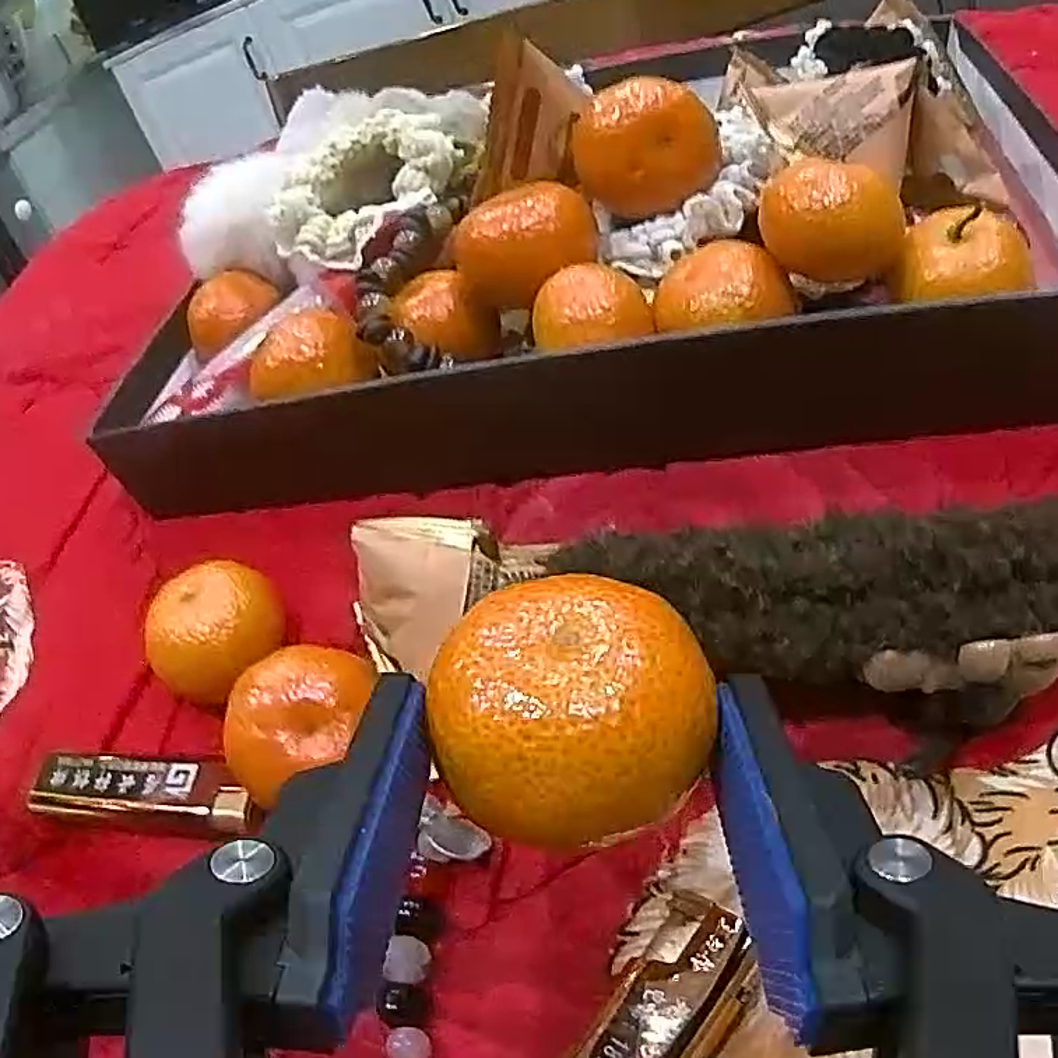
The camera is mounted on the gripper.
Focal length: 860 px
Q1. A vertical partition drawn in the image halfway between the brown furry strip and the tangerine at (572, 710) splits the picture in two. Which part holds the brown furry strip: left or right?
A: left
B: right
A1. B

Q2. Looking at this photo directly, which side of the picture is the brown furry strip on, right or left?
A: right
B: left
A2. A

